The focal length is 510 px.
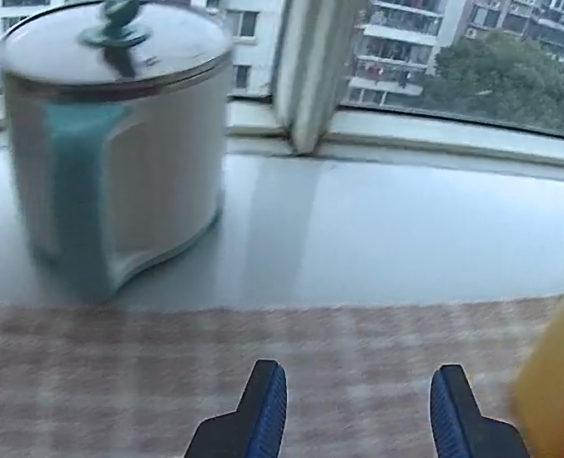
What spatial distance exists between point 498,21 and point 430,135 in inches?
6.10

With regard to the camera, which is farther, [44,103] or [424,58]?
[424,58]

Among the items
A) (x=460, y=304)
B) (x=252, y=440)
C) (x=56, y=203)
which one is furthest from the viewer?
(x=460, y=304)

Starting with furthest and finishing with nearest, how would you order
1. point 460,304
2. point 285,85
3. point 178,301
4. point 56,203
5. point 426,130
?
point 426,130 > point 285,85 > point 460,304 > point 178,301 > point 56,203

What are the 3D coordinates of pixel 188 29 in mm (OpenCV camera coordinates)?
(-69, -140, 342)

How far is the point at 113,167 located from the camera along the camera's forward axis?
11.08 inches

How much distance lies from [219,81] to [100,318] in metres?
0.17

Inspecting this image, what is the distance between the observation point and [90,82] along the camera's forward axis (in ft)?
0.86

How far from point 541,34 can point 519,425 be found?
1.466 ft

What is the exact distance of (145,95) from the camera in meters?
0.28

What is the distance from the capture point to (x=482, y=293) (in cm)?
39.9

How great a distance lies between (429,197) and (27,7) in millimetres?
452

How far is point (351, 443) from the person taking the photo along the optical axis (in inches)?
11.19

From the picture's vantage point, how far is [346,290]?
0.38 meters

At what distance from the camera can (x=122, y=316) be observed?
0.33m

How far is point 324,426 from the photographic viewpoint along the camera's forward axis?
290 mm

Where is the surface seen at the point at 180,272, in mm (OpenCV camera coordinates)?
(-75, 31, 373)

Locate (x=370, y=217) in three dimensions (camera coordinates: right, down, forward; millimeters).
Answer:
(78, -11, 455)

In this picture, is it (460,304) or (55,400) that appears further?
(460,304)

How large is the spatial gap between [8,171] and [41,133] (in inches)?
7.89

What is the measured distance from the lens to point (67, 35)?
1.030ft

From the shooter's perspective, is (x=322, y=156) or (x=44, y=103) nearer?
(x=44, y=103)

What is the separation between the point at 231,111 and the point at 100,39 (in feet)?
0.74
